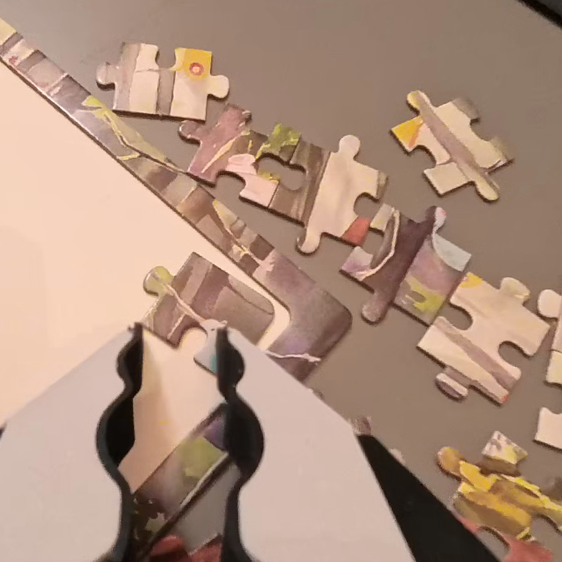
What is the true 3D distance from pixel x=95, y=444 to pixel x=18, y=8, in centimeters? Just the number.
18.9
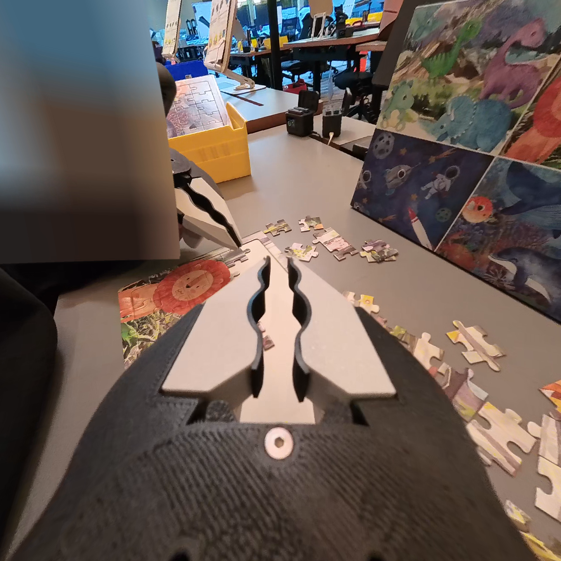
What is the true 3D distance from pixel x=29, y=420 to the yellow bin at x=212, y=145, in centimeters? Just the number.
45.7
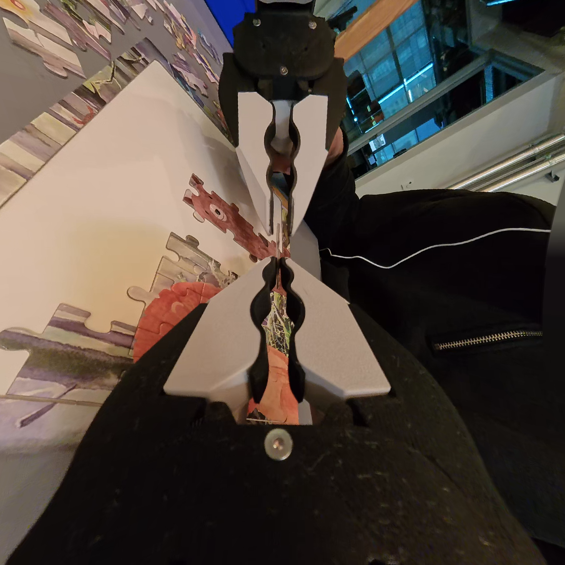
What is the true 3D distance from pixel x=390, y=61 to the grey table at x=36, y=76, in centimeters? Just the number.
584.1
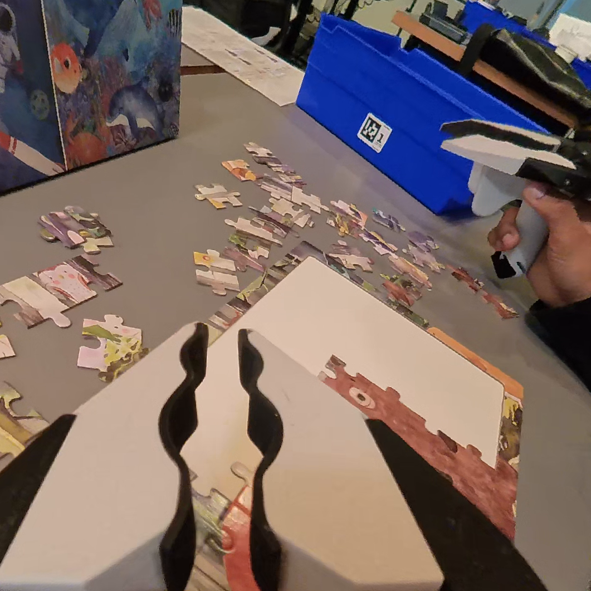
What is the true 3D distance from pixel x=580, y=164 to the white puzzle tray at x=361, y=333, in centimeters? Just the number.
24.0
